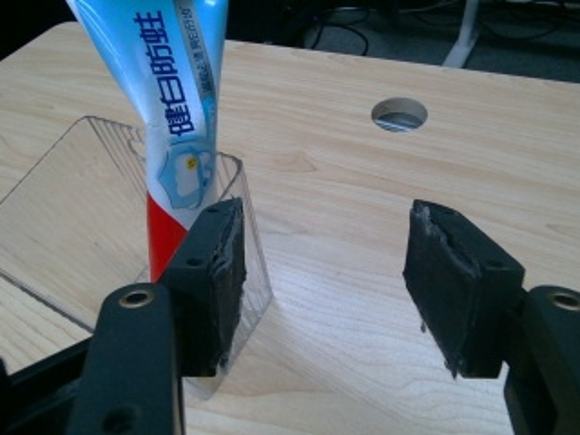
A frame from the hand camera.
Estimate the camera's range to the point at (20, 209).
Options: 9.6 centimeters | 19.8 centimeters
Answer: 19.8 centimeters
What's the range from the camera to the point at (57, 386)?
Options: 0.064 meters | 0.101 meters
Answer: 0.064 meters
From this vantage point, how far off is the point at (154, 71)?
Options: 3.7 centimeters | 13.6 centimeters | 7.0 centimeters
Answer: 13.6 centimeters
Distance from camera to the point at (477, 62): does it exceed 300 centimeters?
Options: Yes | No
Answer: No
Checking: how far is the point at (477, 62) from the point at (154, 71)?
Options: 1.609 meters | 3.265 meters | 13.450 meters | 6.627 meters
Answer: 1.609 meters
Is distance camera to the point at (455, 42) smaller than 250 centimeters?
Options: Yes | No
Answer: Yes
